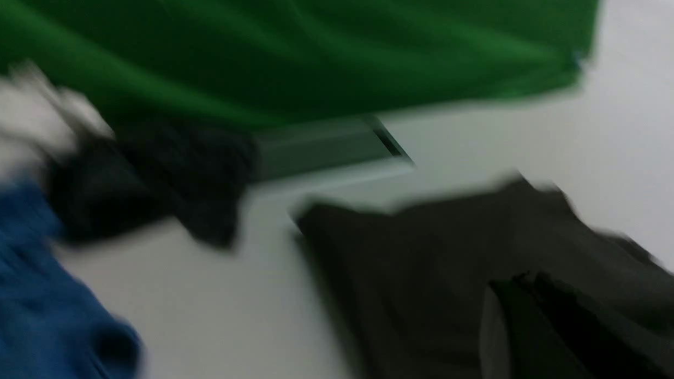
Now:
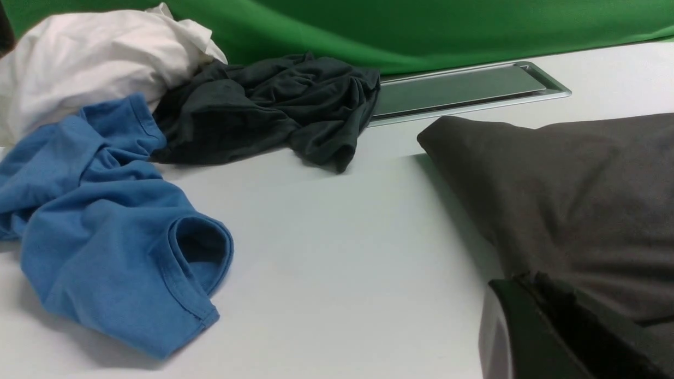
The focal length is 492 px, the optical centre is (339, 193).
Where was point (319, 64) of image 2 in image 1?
[203, 138]
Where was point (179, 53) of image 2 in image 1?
[70, 137]
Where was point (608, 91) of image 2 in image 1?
[440, 159]
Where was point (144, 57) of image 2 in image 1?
[33, 143]
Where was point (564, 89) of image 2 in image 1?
[406, 157]
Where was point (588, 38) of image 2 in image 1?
[429, 105]
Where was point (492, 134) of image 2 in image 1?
[347, 218]
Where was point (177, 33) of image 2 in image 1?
[65, 117]
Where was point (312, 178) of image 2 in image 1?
[203, 258]
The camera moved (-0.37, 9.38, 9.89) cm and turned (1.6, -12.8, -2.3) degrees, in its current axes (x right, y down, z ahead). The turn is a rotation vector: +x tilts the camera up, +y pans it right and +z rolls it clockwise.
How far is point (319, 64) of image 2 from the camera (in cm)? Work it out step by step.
Same point in image 1: (203, 138)
Lens distortion: small
With the camera's turn undone = (203, 138) rotated by (-1.6, 12.8, 2.3) degrees = (318, 151)
Disparity in y = 151 - 64 = 87 px
Pixels from centre = 151 - 193 = -42 px
Depth = (focal length * move down - pixels from centre * move ahead) / disparity = (492 * 9.38 - (-42) * 9.89) / 87 = (4614.96 - (-415.38)) / 87 = 5030.34 / 87 = 57.8 cm
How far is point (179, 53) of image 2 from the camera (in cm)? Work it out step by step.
Same point in image 1: (70, 137)
Lens distortion: small
With the camera's turn undone = (70, 137) rotated by (-1.6, 12.8, 2.3) degrees = (202, 148)
Disparity in y = 148 - 53 = 95 px
Pixels from centre = 148 - 193 = -45 px
Depth = (focal length * move down - pixels from centre * move ahead) / disparity = (492 * 9.38 - (-45) * 9.89) / 95 = (4614.96 - (-445.05)) / 95 = 5060.01 / 95 = 53.3 cm
